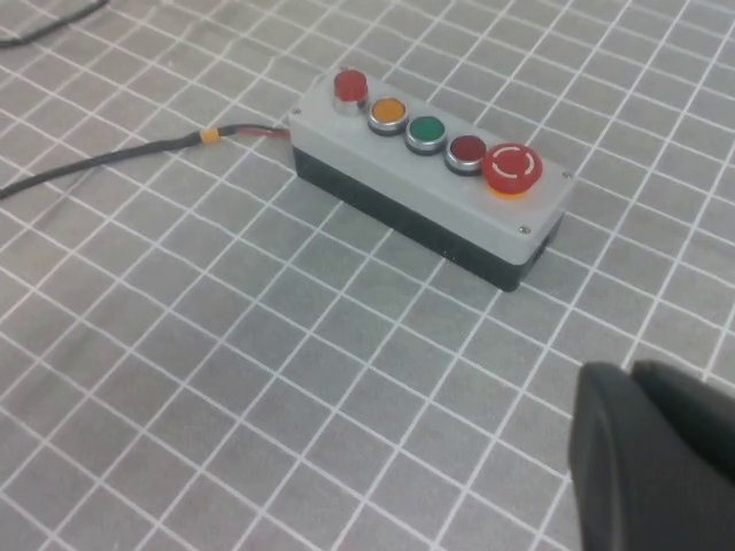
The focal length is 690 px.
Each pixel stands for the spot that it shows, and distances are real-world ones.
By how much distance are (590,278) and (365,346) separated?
17.2cm

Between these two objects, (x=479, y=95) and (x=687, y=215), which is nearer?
(x=687, y=215)

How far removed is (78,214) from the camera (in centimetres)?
55.3

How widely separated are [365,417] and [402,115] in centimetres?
21.3

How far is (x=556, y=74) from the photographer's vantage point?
627mm

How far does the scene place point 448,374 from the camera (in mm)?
465

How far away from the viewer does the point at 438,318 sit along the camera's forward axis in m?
0.489

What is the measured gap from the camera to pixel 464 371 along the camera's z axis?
0.466 m

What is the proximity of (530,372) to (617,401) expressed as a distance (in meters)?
0.388

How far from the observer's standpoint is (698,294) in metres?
0.495

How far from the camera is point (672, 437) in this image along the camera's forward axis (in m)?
0.073

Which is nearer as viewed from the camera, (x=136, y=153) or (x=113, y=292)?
(x=113, y=292)

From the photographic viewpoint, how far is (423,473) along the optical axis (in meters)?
0.428

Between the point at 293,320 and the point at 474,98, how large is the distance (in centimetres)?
27.1

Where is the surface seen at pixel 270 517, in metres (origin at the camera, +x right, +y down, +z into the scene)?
(-0.052, 0.140, 0.416)

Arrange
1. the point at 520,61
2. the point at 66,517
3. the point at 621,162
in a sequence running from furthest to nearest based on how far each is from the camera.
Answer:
the point at 520,61
the point at 621,162
the point at 66,517

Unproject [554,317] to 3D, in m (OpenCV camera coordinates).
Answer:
(0.137, 0.024, 0.488)

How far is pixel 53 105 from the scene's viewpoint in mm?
625

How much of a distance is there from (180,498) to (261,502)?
49 millimetres

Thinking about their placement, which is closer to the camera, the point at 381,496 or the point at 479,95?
the point at 381,496

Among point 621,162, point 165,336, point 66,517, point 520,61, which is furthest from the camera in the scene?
point 520,61

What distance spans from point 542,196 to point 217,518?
28.9cm

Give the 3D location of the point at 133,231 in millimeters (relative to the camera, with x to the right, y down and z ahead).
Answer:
(-175, -41, 542)
